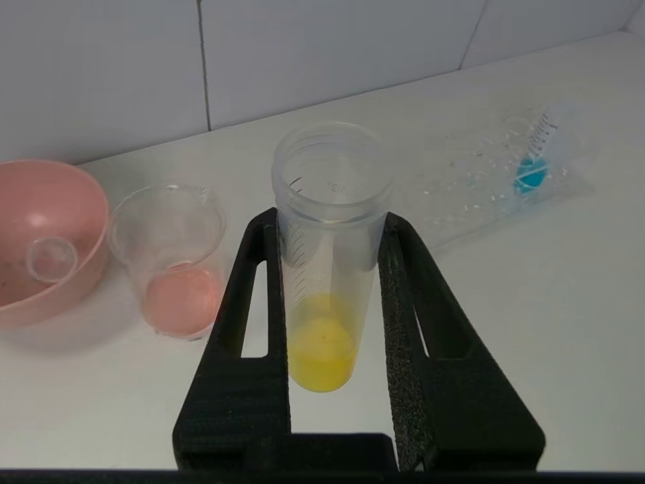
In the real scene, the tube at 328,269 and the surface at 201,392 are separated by 5.2 centimetres, point to point.
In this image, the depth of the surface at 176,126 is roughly 49.4 centimetres.
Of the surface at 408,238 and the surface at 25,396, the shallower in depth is the surface at 408,238.
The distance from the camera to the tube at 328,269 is 11.7 centimetres.
